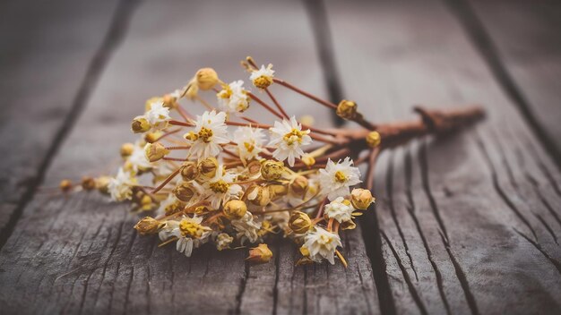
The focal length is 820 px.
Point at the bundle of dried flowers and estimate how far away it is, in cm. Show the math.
Position in the image: (254, 168)
Endpoints: (61, 183), (480, 114)
Apparent size = √((480 − 61)² + (183 − 114)²) = 425 px
Actual size ≈ 8.4 cm
Depth = focal length × actual size / apparent size = 820 × 8.4 / 425 = 16.2 cm
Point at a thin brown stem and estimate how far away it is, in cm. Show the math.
Position in the image: (305, 93)
Endpoints: (272, 79), (336, 108)
Apparent size = √((336 − 272)² + (108 − 79)²) = 70 px
Actual size ≈ 1.5 cm
Depth = focal length × actual size / apparent size = 820 × 1.5 / 70 = 17.6 cm
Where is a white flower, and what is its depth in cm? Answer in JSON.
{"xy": [184, 234], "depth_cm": 15.8}
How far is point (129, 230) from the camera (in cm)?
17.8
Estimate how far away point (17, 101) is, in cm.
25.1
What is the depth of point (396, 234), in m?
0.177
